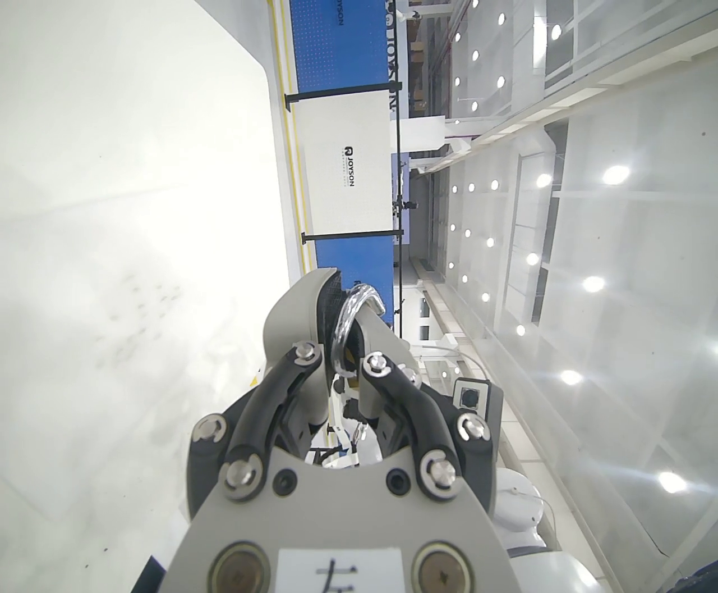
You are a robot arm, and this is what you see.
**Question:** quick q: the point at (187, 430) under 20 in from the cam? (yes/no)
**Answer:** yes

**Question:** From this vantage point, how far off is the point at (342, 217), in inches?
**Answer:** 123.3 in

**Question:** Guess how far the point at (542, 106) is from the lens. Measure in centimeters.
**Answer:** 675.4 cm

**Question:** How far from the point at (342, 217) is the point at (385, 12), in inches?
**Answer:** 75.2 in

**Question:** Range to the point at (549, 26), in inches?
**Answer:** 267.0 in

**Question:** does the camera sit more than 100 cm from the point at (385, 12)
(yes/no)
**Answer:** yes

